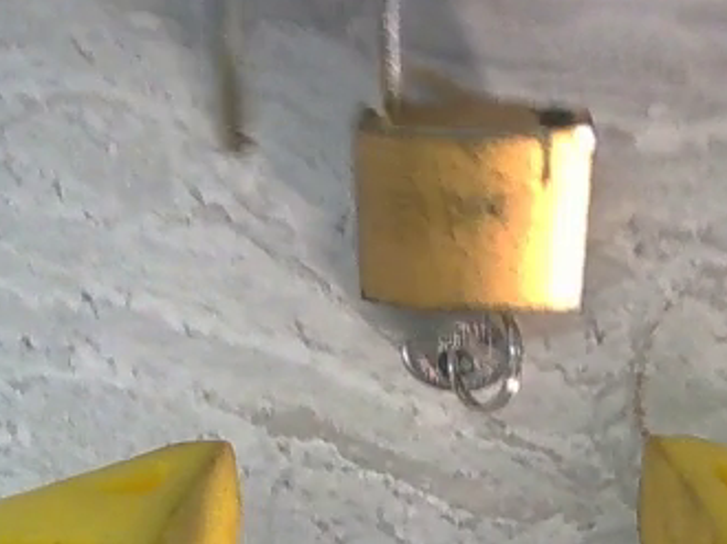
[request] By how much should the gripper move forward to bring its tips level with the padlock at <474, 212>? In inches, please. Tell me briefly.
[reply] 1.0 inches or so.
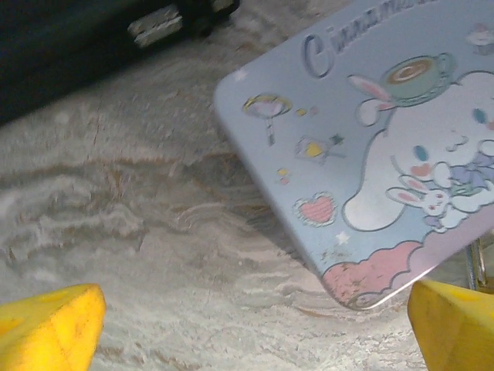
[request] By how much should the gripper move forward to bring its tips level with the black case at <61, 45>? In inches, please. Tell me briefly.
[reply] 5.0 inches or so.
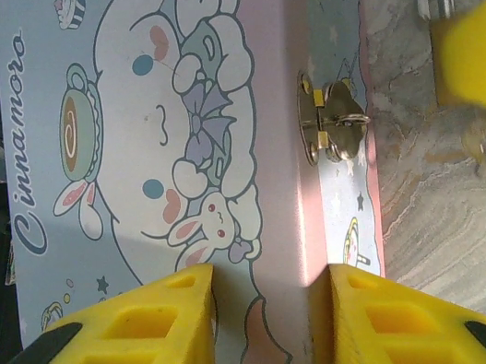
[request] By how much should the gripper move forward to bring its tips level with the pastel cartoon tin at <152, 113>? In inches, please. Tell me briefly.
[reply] 1.0 inches or so.
